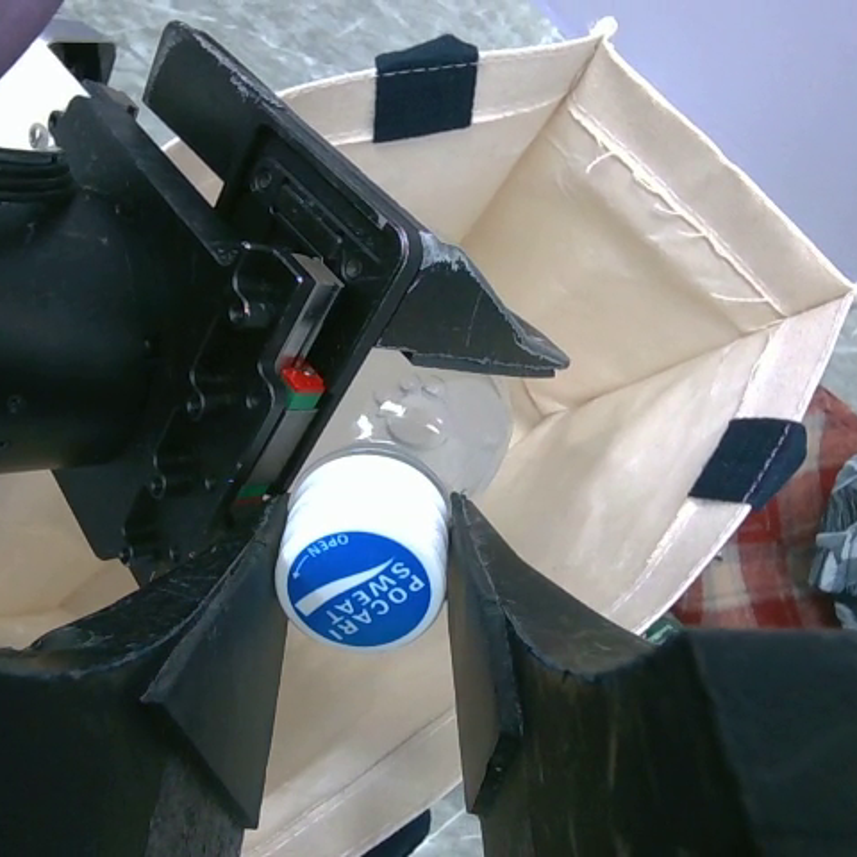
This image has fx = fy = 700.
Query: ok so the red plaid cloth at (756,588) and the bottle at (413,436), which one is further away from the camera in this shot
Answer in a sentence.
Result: For the red plaid cloth at (756,588) versus the bottle at (413,436), the deeper object is the red plaid cloth.
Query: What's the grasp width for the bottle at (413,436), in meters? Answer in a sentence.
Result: Measured across, the bottle at (413,436) comes to 0.029 m.
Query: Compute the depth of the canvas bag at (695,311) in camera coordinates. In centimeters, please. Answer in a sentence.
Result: The z-distance from the camera to the canvas bag at (695,311) is 30.7 cm.
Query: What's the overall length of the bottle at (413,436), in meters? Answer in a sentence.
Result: At full length, the bottle at (413,436) measures close to 0.060 m.
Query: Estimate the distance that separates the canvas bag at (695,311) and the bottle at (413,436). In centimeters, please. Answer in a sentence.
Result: The distance from the canvas bag at (695,311) to the bottle at (413,436) is 21.2 cm.
